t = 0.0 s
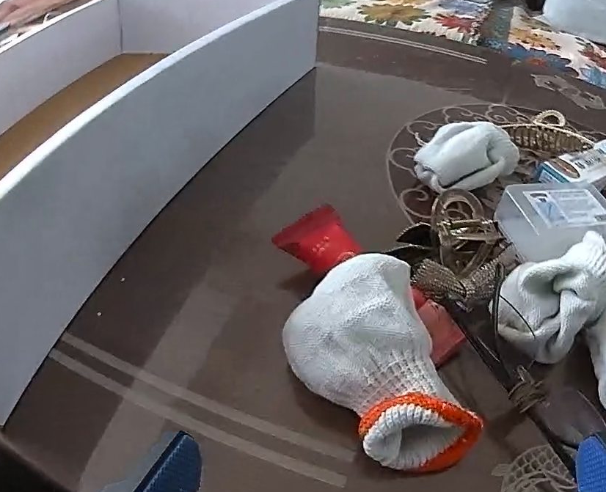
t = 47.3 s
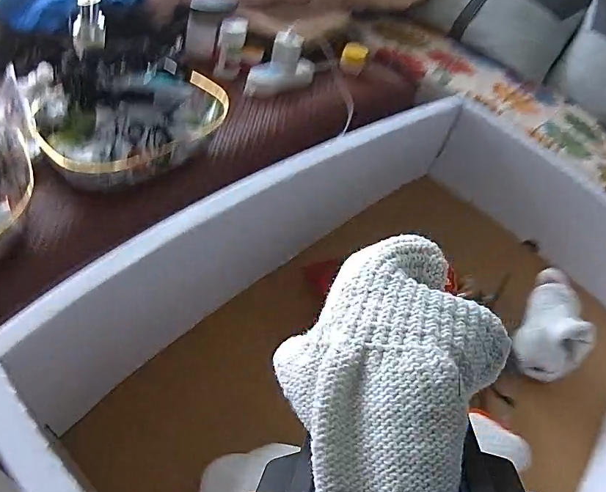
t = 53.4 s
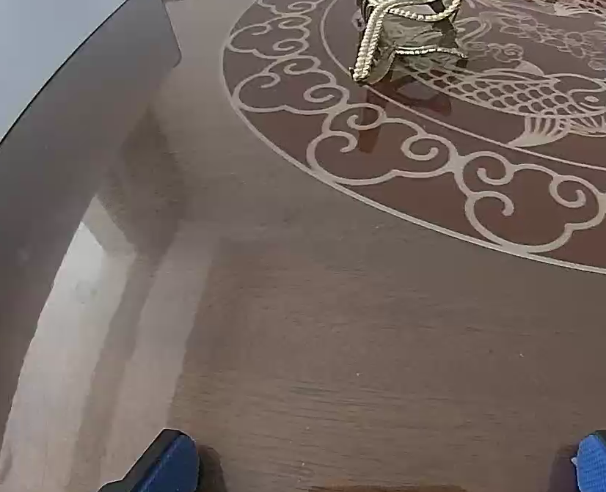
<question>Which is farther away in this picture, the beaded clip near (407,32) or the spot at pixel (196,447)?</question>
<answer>beaded clip near (407,32)</answer>
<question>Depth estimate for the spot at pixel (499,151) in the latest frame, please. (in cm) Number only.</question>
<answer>16.1</answer>
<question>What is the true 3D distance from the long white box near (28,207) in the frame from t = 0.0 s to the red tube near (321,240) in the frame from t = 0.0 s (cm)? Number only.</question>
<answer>16.7</answer>
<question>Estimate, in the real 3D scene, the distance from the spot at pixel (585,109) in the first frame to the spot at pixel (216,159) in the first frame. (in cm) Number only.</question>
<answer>45.8</answer>
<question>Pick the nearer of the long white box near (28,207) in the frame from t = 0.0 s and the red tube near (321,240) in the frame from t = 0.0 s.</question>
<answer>long white box</answer>
